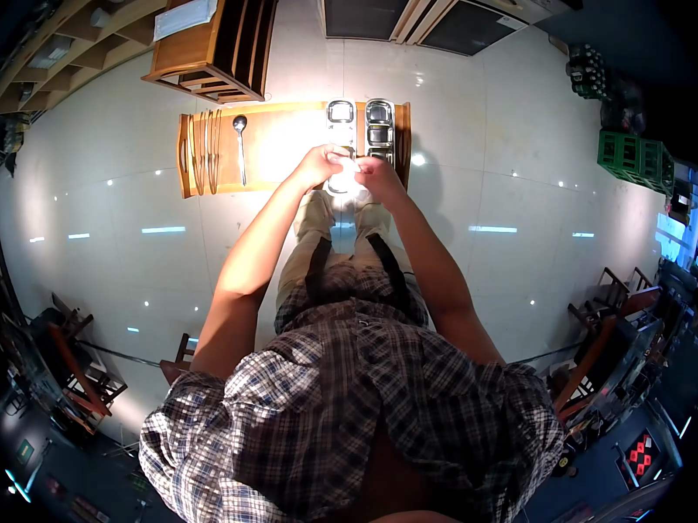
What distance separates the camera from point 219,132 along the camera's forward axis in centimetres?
63.3

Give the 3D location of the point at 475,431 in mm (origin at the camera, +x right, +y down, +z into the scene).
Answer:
(102, 135, 163)

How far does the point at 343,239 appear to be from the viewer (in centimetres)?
143.8

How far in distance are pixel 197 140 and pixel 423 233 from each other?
66.7 centimetres

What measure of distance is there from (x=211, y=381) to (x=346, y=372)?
125 millimetres

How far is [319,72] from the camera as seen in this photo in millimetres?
1087

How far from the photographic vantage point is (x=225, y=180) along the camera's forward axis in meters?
0.70

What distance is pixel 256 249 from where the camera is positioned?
14.75 inches

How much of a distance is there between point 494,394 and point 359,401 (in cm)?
12.4

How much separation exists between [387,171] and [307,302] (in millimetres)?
275

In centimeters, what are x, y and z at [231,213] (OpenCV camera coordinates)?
(-64.6, -26.4, 136.2)

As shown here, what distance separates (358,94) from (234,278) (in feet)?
4.13

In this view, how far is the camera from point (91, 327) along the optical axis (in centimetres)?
166.7

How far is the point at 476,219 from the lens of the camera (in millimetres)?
1443

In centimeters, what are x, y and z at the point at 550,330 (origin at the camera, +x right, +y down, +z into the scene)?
(203.8, 70.4, 206.4)

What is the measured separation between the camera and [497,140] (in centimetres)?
128.0

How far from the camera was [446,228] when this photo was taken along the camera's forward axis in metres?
1.43
